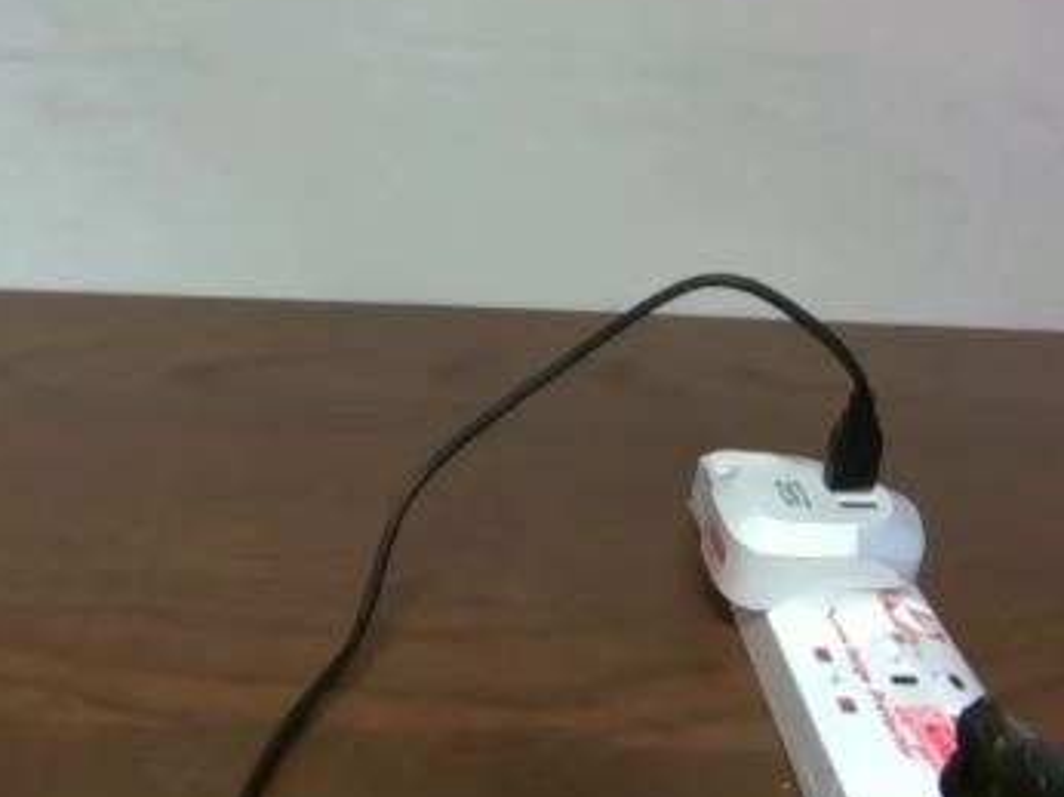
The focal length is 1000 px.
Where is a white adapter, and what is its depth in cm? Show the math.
Pixel: (813, 552)
Opposite edges: (775, 715), (951, 641)
Size in the image = √((951 - 775)² + (715 - 641)²) = 191 px
True size ≈ 6.5 cm
Depth = focal length · true size / size in the image = 1000 · 6.5 / 191 = 34.0 cm
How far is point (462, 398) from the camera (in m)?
0.52
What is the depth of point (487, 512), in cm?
42.8
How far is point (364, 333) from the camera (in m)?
0.58
